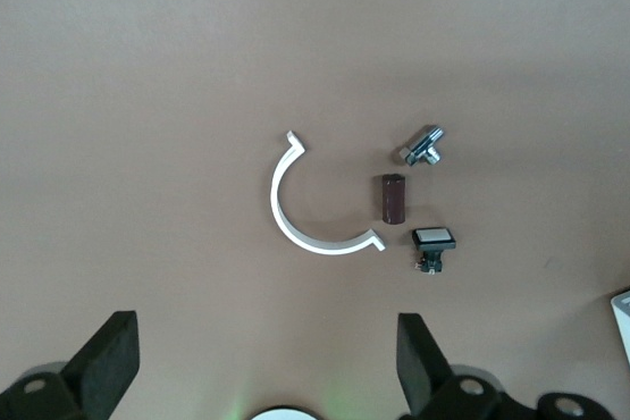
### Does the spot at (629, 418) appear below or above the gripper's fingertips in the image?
below

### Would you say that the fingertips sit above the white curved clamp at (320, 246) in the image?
no

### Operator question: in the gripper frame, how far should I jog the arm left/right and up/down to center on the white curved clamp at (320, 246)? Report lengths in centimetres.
4.4 cm to the right, 7.6 cm down

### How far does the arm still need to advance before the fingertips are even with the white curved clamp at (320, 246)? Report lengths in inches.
16.7 in

